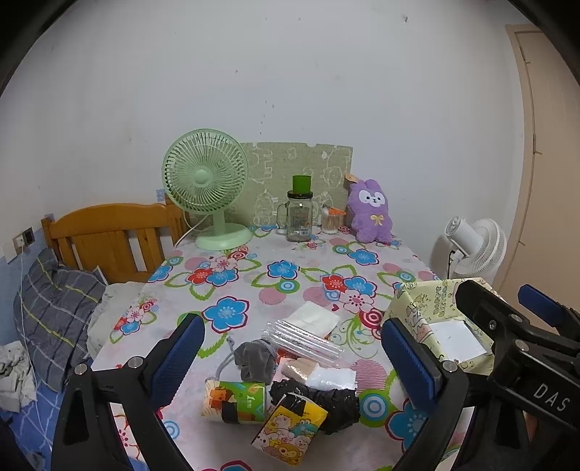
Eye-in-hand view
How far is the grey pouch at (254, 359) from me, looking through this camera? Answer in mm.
Around 242mm
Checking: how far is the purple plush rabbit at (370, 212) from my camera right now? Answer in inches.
Around 25.1in
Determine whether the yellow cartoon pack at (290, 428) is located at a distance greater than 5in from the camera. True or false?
True
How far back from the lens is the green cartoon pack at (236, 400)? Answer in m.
Around 0.204m
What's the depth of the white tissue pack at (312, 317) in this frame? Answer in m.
Around 0.334m
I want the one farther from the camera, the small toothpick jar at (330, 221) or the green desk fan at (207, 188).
The small toothpick jar
